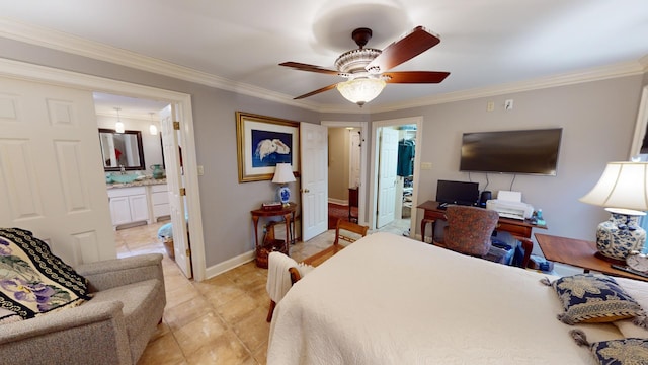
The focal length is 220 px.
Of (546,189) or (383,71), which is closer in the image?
(383,71)

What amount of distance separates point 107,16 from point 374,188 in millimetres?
3560

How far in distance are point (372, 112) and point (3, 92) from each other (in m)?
3.80

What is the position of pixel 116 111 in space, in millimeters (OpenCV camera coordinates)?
(-3759, -1296, 3908)

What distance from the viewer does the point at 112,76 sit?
5.85 feet

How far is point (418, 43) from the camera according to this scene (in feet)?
3.34

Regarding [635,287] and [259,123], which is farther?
[259,123]

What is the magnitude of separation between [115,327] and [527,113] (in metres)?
4.04

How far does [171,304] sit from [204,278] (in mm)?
417

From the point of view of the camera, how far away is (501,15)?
1337 millimetres

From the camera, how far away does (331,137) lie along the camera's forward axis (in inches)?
237

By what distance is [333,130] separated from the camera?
19.6ft

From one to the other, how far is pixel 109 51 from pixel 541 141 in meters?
4.23

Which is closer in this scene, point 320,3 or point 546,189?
point 320,3

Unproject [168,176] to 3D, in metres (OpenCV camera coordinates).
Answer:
(-1.90, -0.07, 2.63)

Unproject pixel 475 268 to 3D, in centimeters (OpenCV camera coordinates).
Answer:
(98, 55, 139)

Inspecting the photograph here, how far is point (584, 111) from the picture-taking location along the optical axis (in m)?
2.24

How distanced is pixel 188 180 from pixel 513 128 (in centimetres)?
379

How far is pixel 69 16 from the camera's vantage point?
1.35 metres

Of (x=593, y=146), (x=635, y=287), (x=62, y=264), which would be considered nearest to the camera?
(x=635, y=287)

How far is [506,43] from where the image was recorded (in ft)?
5.43

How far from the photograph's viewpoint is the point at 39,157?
1603 millimetres

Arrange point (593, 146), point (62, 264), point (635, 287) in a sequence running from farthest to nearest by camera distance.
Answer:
point (593, 146) > point (62, 264) > point (635, 287)
